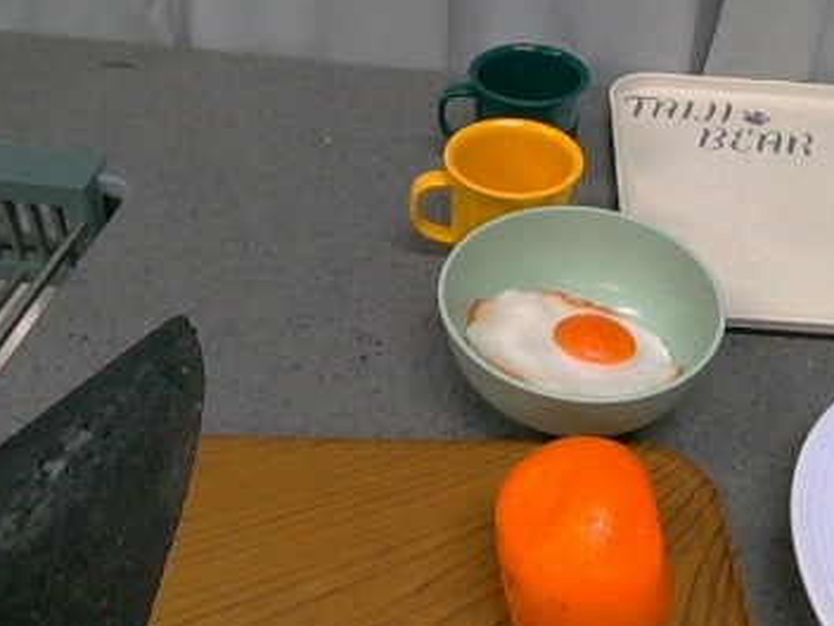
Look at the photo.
Before grasping the wooden board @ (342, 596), what lateral and vertical alignment move is needed?
1. left: 70 mm, down: 244 mm
2. right: 70 mm, down: 244 mm
3. right: 70 mm, up: 244 mm
4. left: 70 mm, up: 244 mm
Answer:
1.
remaining fingertip advance to the orange?
1. 265 mm
2. 127 mm
Answer:
2.
Determine if the end effector, advanced 270 mm along its pointing direction, would still be short of the wooden board.
1. No
2. Yes
Answer:
1.
